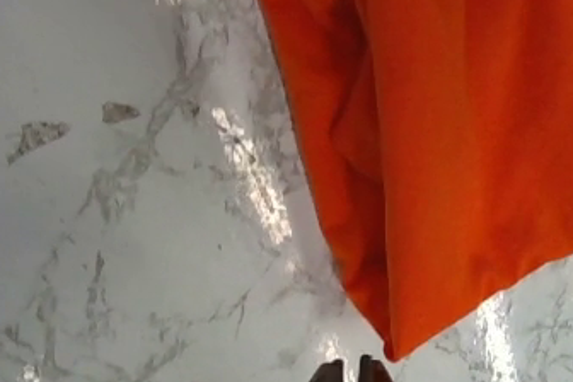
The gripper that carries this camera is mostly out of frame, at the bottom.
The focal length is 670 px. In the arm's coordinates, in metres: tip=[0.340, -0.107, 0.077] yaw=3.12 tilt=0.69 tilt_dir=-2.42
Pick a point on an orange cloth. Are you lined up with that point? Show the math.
Orange cloth: at (503, 46)
Going straight down, the gripper lands at: (232, 267)
Error right in the image ≈ 0.076 m
Error up in the image ≈ 0.063 m
Image right, in the arm's axes = (cos(yaw), sin(yaw)) = (cos(3.12), sin(3.12)) = (-1.000, 0.022)
Image up, in the arm's axes = (-sin(yaw), cos(yaw)) = (-0.022, -1.000)
Move = error right * image right + error up * image up = 0.076 * (-1.000, 0.022) + 0.063 * (-0.022, -1.000) = (-0.077, -0.061) m
Goal = tip + move = (0.340, -0.107) + (-0.077, -0.061) = (0.263, -0.168) m
Length of the move = sqrt((-0.077)^2 + (-0.061)^2) = 0.098 m
Lined up (within 0.02 m)? 0.098 >= 0.02, so no
